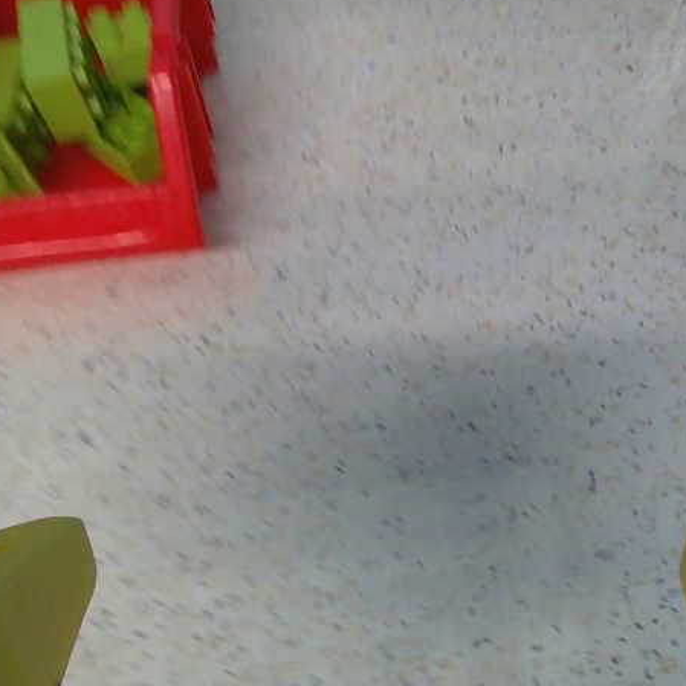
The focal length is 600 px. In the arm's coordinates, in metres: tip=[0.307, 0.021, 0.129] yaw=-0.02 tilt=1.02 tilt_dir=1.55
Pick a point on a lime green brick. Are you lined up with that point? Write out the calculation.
Lime green brick: at (74, 97)
Spot straight below the gripper: (382, 627)
Offset right in the picture ≈ -0.132 m
Offset up in the picture ≈ 0.200 m
Picture right, in the arm's axes = (cos(yaw), sin(yaw)) = (cos(-0.02), sin(-0.02)) = (1.000, -0.020)
Picture up, in the arm's axes = (-sin(yaw), cos(yaw)) = (0.020, 1.000)
Move = offset right × picture right + offset up × picture up = -0.132 × (1.000, -0.020) + 0.200 × (0.020, 1.000) = (-0.128, 0.203) m
Goal = tip + move = (0.307, 0.021) + (-0.128, 0.203) = (0.179, 0.224) m
Distance to move = √((-0.128)² + 0.203²) = 0.240 m
Lined up (within 0.02 m)? 0.240 ≥ 0.02, so no
